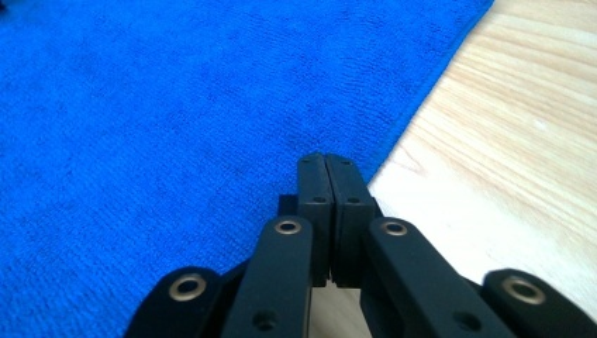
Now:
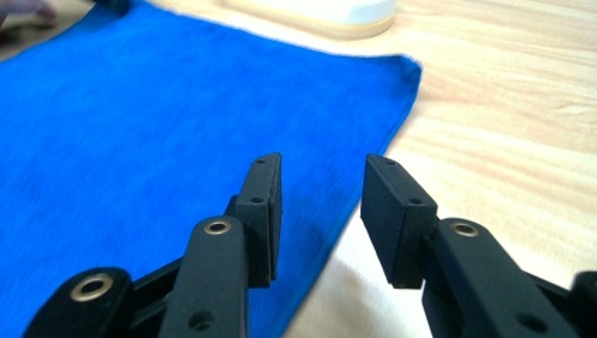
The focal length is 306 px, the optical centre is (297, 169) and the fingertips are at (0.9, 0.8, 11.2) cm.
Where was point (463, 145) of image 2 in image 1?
[551, 45]
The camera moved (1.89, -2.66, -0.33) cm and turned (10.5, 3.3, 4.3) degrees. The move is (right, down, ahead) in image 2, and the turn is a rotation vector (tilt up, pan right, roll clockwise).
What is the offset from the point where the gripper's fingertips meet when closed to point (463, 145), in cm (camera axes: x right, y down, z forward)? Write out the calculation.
Match in image 1: (551, 45)
Lens distortion: small
Corrected for the turn = (551, 45) rotated by (-10.5, -3.3, -4.3) degrees = (502, 94)
Parallax in y = 94 - 145 = -51 px
Pixels from centre = 94 - 169 = -75 px
Depth = (focal length × move down - pixels from centre × move ahead) / parallax = (306 × (-2.66) - (-75) × (-0.33)) / (-51) = (-813.96 - 24.75) / (-51) = -838.71 / (-51) = 16.4 cm
Right of the camera = (x - centre x) × depth / focal length = (463 - 297) × 16.4 / 306 = 8.9 cm
Down from the camera = (y - centre y) × depth / focal length = (145 - 169) × 16.4 / 306 = -1.3 cm
From the fingertips = (right, down, depth) - fingertips = (8.9, -1.3, 16.4) - (0.9, 0.8, 11.2) = (8.0, -2.1, 5.2) cm
Is that point where the fingertips would close? no
